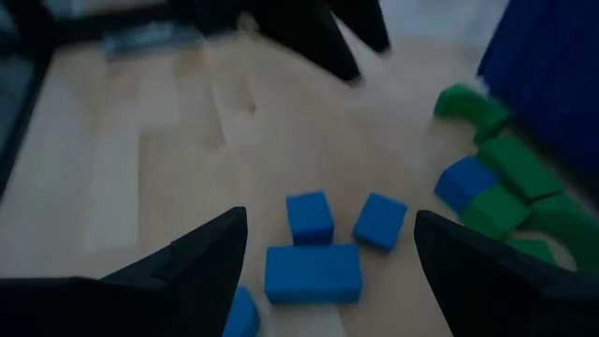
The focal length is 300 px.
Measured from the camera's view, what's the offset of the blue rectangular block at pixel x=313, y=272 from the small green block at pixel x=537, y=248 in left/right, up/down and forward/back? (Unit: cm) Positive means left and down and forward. 15.8, 0.9, -2.1
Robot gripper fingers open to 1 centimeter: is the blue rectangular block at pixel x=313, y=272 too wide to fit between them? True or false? true
